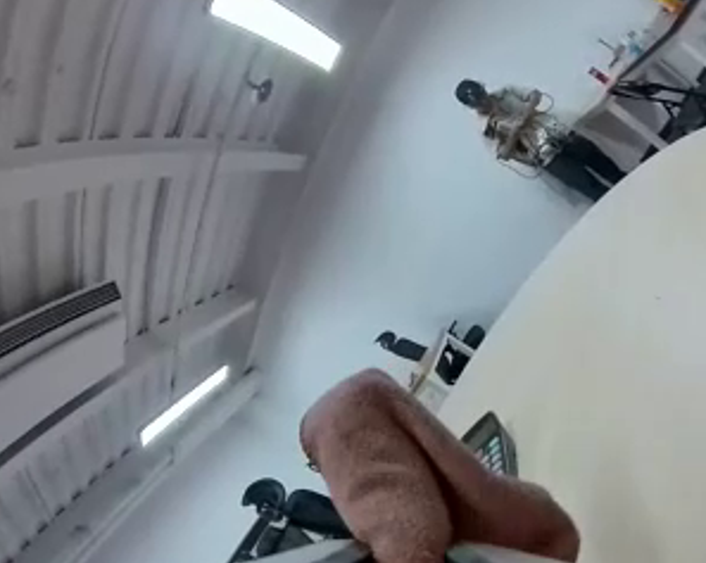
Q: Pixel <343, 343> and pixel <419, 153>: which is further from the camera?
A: pixel <343, 343>
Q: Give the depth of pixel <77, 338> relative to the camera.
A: ~6.7 feet
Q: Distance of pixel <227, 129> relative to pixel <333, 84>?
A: ~3.8 feet
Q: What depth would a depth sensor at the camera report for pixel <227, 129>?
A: ~9.1 feet
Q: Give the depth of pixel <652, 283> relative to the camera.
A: ~1.1 feet
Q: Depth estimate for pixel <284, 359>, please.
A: ~15.0 feet
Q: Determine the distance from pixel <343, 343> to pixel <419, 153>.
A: ~7.3 feet
